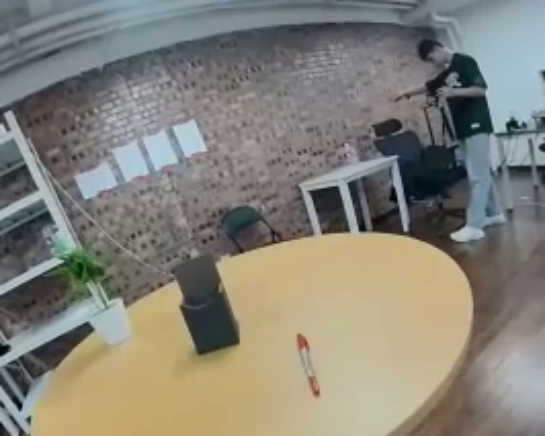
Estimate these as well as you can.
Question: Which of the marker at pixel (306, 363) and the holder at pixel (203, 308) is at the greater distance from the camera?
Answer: Of the two, the marker at pixel (306, 363) and the holder at pixel (203, 308), the farther is the holder.

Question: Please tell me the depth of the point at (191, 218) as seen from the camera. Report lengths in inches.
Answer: The estimated depth of the point at (191, 218) from the camera is 102.7in.

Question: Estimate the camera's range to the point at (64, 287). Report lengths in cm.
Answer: The distance between the lens and the point at (64, 287) is 207.0cm.

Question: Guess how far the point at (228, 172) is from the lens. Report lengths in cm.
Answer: The distance between the lens and the point at (228, 172) is 282.1cm.

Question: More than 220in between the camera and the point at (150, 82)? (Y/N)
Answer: N

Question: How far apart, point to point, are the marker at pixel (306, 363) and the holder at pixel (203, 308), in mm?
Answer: The segment joining the marker at pixel (306, 363) and the holder at pixel (203, 308) has a length of 201mm.

